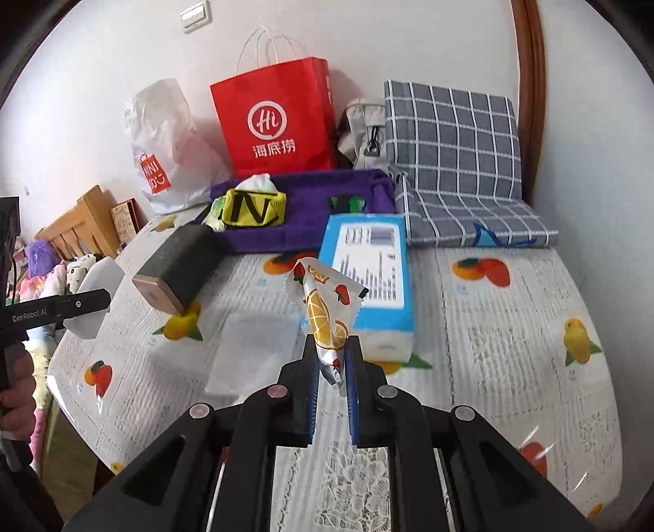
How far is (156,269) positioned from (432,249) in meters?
0.363

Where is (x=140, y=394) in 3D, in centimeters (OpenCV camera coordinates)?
(-22.4, 13.6, 20.7)

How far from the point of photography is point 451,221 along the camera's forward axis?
320 mm

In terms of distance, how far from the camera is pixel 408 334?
18.2 cm

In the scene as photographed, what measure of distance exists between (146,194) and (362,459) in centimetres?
70.5

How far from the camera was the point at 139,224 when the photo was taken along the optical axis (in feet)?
2.530

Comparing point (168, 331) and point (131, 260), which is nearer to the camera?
point (168, 331)

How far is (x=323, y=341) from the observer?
10.6 centimetres

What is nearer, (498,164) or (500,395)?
(500,395)

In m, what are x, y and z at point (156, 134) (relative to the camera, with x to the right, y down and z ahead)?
(-0.369, -0.302, 0.369)

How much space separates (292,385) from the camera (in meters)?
0.083

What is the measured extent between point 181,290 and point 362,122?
17.12 inches

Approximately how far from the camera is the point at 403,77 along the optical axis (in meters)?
0.420

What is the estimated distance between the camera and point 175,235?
12.50 inches

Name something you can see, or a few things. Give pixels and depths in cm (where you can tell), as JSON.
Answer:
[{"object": "checked cushion", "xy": [454, 139], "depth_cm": 35.2}, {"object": "wooden chair", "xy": [86, 221]}]

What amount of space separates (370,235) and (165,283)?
0.803 feet

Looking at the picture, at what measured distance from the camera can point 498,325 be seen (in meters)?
0.225

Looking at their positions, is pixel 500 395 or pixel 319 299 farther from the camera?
pixel 500 395
